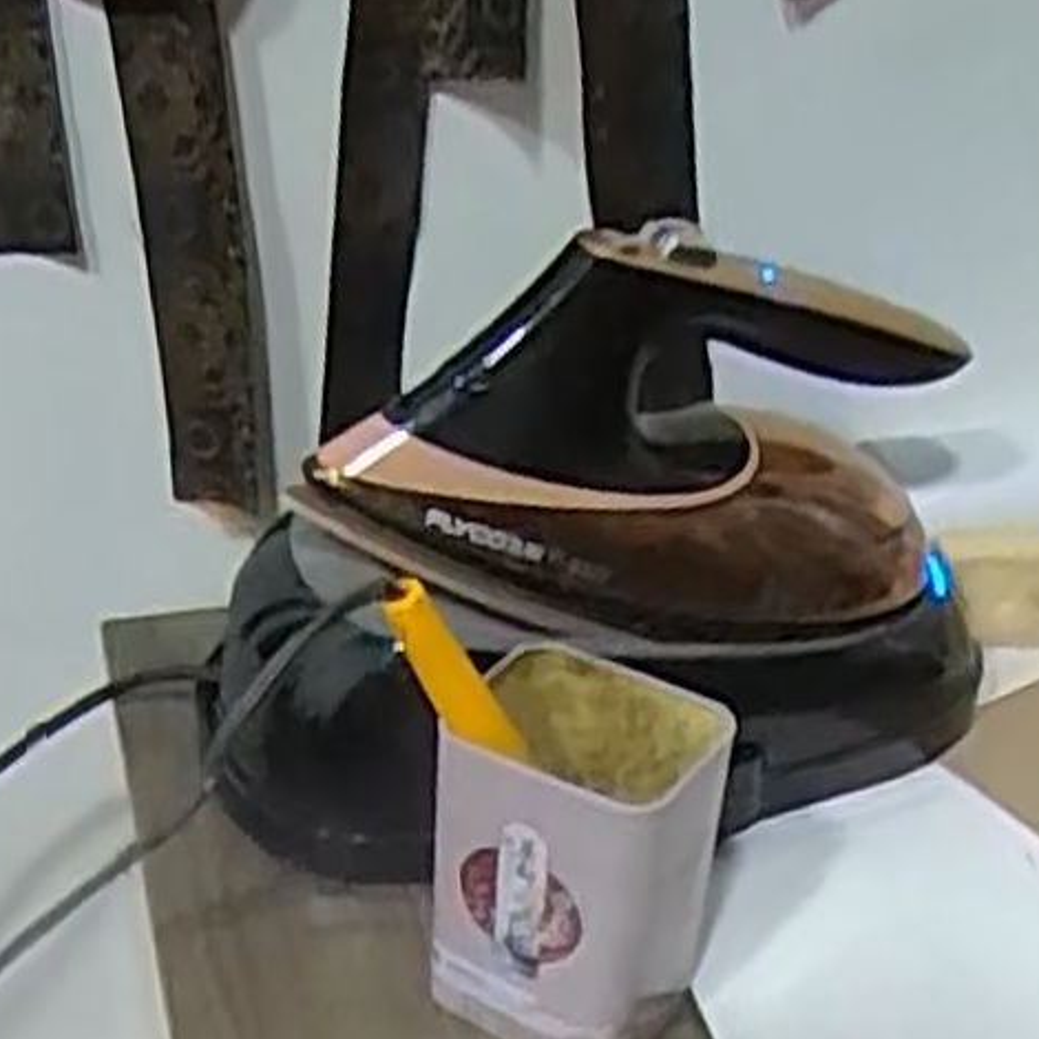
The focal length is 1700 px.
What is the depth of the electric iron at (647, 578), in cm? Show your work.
Edge pixels: (198, 694), (981, 689)
Actual size across the view ≈ 27.3 cm
Size in pixels = sqrt((981 - 198)^2 + (694 - 689)^2) = 783 px
Depth = focal length * actual size / size in pixels = 1700 * 27.3 / 783 = 59.3 cm
